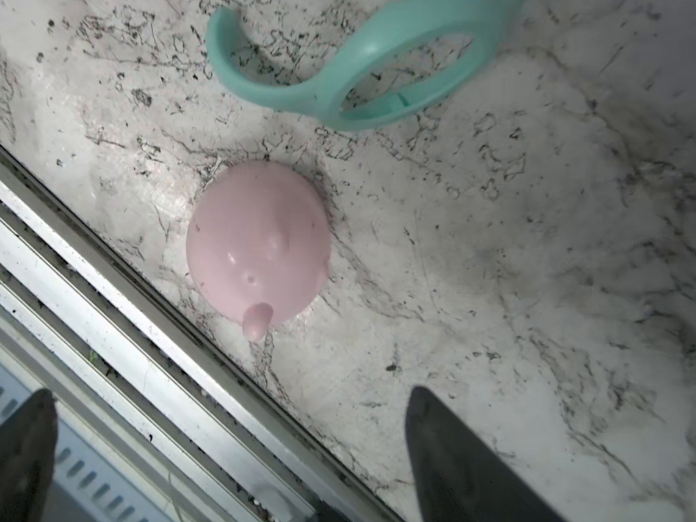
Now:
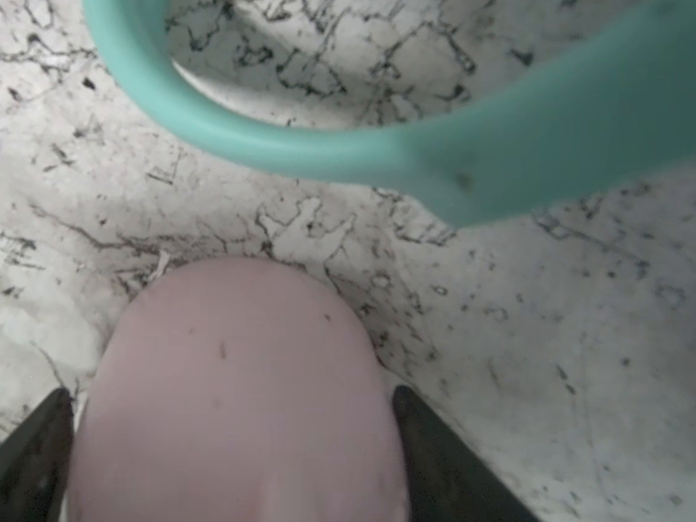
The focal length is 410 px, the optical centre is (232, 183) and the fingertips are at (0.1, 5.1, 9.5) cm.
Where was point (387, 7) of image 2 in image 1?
[321, 53]
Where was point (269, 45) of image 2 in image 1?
[272, 65]
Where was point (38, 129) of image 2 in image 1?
[170, 95]
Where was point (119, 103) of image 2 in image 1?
[207, 86]
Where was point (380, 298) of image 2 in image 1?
[318, 186]
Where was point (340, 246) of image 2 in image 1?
[300, 158]
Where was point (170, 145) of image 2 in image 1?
[227, 106]
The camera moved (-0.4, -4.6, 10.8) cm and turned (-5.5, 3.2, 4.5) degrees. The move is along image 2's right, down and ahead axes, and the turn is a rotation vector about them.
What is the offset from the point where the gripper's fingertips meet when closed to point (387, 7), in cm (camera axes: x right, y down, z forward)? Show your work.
Same point in image 1: (321, 53)
Lens distortion: small
Corrected for the turn = (321, 53) rotated by (5.5, -3.2, -4.5) degrees = (288, 4)
Disparity in x = 288 - 387 = -99 px
Pixels from centre = 288 - 232 = 56 px
Depth = (focal length * move right - pixels from centre * move ahead) / disparity = (410 * (-0.4) - 56 * 10.8) / (-99) = (-164 - 604.8) / (-99) = -768.8 / (-99) = 7.8 cm
Right of the camera: about 3.0 cm
Down from the camera: about -3.1 cm
From the fingertips = (right, down, depth) - fingertips = (3.0, -3.1, 7.8) - (0.1, 5.1, 9.5) = (2.9, -8.2, -1.7) cm
If I closed now, would that point be between the fingertips? no
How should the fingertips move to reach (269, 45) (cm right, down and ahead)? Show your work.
Same point in image 1: (272, 65)
Lens distortion: small
Corrected for the turn = (272, 65) rotated by (5.5, -3.2, -4.5) degrees = (239, 20)
Disparity in x = 239 - 269 = -30 px
Pixels from centre = 239 - 232 = 7 px
Depth = (focal length * move right - pixels from centre * move ahead) / disparity = (410 * (-0.4) - 7 * 10.8) / (-30) = (-164 - 75.6) / (-30) = -239.6 / (-30) = 8.0 cm
Right of the camera: about 0.7 cm
Down from the camera: about -2.5 cm
From the fingertips = (right, down, depth) - fingertips = (0.7, -2.5, 8.0) - (0.1, 5.1, 9.5) = (0.6, -7.6, -1.5) cm
If I closed now, would that point be between the fingertips? no
